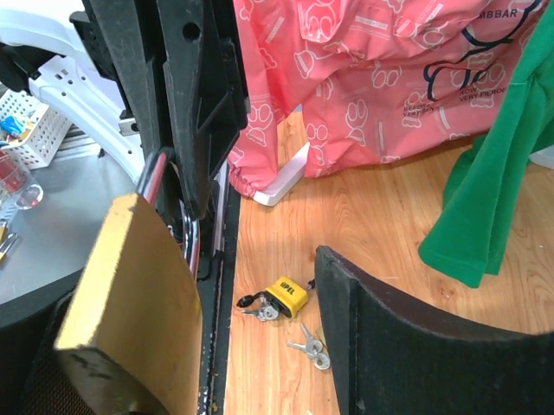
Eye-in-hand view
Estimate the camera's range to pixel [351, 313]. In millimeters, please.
102 mm.
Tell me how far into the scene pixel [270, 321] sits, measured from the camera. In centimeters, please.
The camera is 48.8 cm from pixel [270, 321].
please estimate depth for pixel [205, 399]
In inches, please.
Looks like 17.4 in.
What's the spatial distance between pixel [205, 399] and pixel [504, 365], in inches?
Roughly 18.1 in in a straight line.
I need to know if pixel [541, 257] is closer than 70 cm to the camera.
yes
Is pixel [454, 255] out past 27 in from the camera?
no
